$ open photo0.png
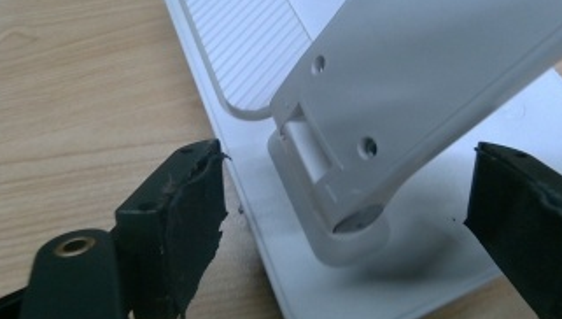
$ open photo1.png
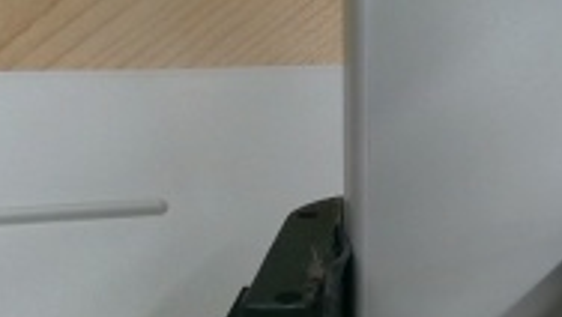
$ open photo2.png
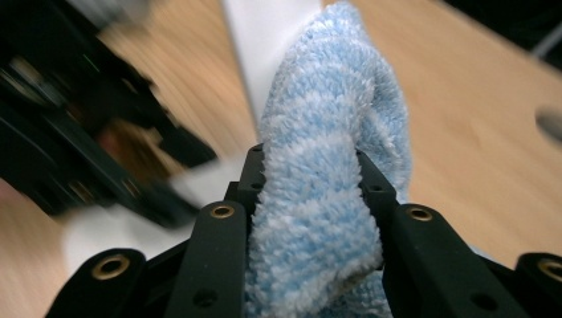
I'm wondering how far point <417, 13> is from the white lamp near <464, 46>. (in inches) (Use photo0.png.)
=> 0.5
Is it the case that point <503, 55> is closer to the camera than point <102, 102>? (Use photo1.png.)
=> Yes
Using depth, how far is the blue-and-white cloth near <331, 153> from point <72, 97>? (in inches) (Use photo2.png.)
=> 5.8
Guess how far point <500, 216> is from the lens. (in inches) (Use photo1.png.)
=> 3.3
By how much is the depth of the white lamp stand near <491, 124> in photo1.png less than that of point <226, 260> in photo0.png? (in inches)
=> 2.0
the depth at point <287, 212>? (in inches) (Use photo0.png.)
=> 4.5
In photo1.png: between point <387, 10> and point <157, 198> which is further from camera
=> point <157, 198>
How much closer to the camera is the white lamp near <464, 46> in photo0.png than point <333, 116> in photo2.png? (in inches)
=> 0.8
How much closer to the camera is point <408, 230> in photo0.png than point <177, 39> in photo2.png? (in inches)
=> 6.4
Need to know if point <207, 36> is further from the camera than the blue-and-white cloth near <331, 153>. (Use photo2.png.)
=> Yes
